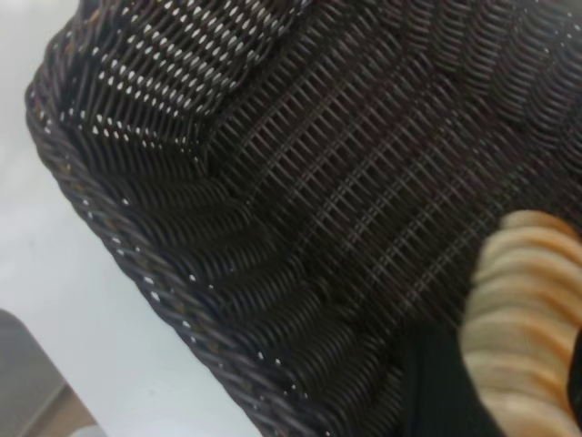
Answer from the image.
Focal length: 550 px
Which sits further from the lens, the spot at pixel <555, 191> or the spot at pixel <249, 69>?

the spot at pixel <249, 69>

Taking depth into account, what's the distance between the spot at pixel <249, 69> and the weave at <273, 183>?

approx. 2.7 in

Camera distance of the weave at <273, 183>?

approx. 12.5 in

